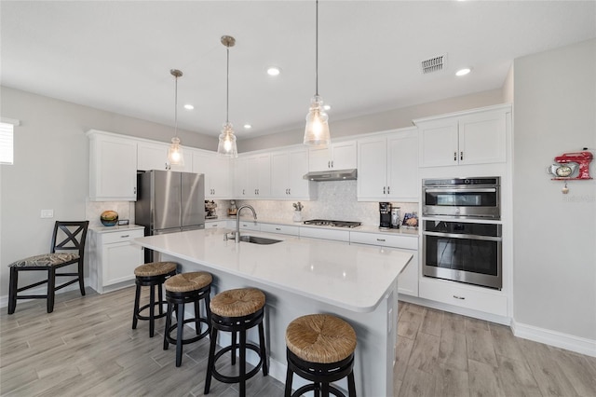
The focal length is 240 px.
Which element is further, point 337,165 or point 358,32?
point 337,165

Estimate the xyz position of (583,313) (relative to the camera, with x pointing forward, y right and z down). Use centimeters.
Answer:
(218, 260, 105)

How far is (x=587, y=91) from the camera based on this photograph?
2166 mm

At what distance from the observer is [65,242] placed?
3.38m

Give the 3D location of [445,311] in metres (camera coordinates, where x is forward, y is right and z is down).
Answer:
(2.95, 1.81, 1.39)

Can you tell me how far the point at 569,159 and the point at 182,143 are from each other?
5.74 m

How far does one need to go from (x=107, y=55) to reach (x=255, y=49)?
147 cm

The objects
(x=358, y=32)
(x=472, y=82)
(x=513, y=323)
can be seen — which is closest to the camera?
(x=358, y=32)

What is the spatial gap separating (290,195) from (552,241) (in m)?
3.52

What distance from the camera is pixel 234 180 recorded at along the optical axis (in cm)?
560

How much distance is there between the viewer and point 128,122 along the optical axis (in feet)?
13.8

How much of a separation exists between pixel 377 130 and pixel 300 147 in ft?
4.50

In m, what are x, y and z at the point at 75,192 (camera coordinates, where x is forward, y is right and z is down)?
(3.64, -3.38, -0.09)

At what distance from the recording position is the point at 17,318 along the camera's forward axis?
2758 millimetres

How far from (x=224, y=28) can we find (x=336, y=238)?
2.91 m

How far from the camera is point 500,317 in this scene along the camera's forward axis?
2.64m

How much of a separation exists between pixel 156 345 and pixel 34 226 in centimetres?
270

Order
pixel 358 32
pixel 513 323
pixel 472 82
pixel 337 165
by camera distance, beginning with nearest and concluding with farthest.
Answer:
pixel 358 32
pixel 513 323
pixel 472 82
pixel 337 165

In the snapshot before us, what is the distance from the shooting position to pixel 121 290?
11.8ft

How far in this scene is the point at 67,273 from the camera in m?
3.44

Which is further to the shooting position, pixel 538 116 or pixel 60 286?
pixel 60 286

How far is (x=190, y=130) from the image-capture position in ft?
16.7

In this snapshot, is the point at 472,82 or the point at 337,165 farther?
the point at 337,165
